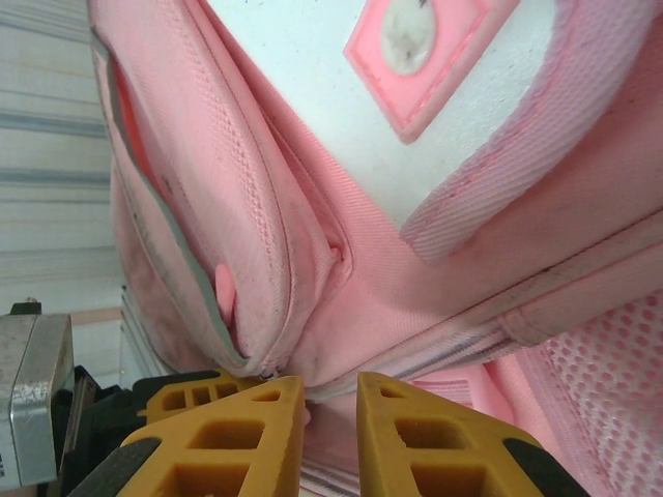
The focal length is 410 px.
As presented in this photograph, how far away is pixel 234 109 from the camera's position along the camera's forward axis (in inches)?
5.05

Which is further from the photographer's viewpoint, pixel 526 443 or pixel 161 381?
pixel 161 381

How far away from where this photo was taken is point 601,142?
0.070 m

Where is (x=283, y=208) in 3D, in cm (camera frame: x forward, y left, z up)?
(12.8, 1.4, 1.2)

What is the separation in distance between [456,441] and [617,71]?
65 millimetres

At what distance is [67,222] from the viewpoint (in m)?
0.567

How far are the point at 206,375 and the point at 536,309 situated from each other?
0.156m

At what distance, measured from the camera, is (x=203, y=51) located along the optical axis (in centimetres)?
13.3

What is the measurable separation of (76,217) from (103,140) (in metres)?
0.118

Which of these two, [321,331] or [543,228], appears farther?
[321,331]

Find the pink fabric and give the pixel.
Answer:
[332,414]

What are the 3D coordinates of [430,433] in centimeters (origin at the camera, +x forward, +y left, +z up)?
(7.3, -1.8, -3.4)

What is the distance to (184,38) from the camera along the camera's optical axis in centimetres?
13.7

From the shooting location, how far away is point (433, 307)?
0.364 ft

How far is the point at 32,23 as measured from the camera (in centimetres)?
46.0

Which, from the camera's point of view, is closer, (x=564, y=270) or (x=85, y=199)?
(x=564, y=270)

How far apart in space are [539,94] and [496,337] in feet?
0.179

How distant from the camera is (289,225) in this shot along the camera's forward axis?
5.06 inches
